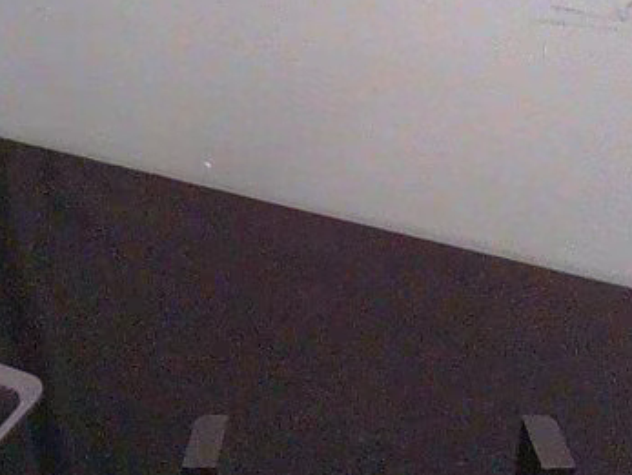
(1) How far does the spot at (339, 213) lie from the point of view of this shot (millimetres)? Digits only.
Solution: 450
(2) Checking: how far is the spot at (274, 28) from my camera right now (millimetres)? Digits only.
Solution: 397
(3) the depth at the spot at (290, 17) (millimetres)? Digits only.
Solution: 391
(4) What depth would a depth sensor at the camera report for the spot at (428, 339) (millimetres)? Digits only.
Solution: 358
